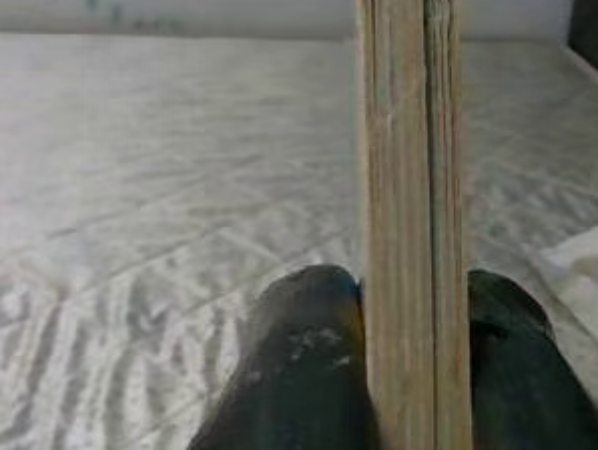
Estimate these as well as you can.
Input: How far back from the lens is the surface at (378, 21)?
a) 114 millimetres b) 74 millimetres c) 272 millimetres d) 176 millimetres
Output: b) 74 millimetres
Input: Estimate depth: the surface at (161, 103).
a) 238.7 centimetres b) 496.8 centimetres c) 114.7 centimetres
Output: c) 114.7 centimetres
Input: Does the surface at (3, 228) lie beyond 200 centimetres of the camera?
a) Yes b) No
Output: b) No
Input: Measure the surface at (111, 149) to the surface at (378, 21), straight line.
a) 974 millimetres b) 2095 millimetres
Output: a) 974 millimetres
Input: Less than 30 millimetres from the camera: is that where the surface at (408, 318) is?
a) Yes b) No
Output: b) No
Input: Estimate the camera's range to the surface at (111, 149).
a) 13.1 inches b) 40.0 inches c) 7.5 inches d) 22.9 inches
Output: b) 40.0 inches
